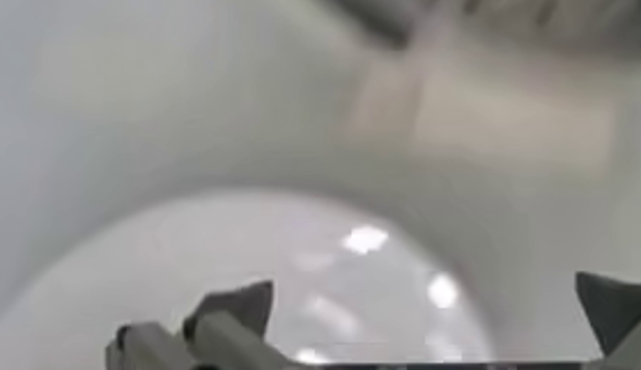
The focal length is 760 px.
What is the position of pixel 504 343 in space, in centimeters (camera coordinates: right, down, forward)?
(11.7, 9.9, 47.8)

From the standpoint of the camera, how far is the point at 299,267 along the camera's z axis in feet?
1.435

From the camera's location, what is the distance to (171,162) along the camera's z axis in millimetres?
436

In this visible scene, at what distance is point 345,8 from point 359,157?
17.3 cm

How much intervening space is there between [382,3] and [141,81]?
20.2cm

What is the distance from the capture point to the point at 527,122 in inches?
18.61

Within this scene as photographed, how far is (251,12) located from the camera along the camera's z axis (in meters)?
0.439

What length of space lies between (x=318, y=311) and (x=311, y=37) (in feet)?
0.522

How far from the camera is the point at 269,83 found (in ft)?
1.454

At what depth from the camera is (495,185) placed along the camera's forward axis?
47.1cm

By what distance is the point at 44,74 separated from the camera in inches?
16.62

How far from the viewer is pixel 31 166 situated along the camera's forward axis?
424 mm

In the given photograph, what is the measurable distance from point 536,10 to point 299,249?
19.2cm

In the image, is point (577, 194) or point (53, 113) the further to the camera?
point (577, 194)

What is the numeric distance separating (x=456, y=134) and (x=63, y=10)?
23.8cm

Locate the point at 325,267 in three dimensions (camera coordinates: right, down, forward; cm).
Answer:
(0.4, 4.6, 43.9)

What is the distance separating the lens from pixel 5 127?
16.55 inches

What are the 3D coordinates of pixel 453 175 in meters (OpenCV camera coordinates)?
(0.084, -0.006, 0.466)

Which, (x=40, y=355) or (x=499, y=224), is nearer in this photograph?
(x=40, y=355)

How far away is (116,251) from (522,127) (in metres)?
0.253

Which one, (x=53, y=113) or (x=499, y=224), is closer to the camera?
(x=53, y=113)
